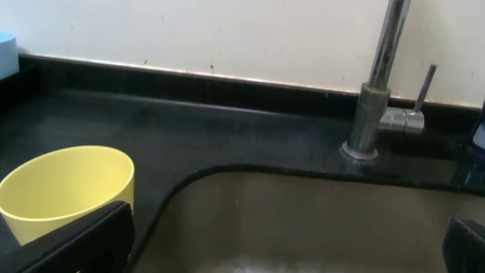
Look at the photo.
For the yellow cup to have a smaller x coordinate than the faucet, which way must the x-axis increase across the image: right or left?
Right

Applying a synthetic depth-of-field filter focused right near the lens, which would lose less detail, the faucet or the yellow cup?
The yellow cup

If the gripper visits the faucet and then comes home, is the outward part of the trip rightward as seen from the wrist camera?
Yes

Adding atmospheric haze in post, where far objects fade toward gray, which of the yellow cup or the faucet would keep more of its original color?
The yellow cup

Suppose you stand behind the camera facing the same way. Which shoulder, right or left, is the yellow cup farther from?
Right

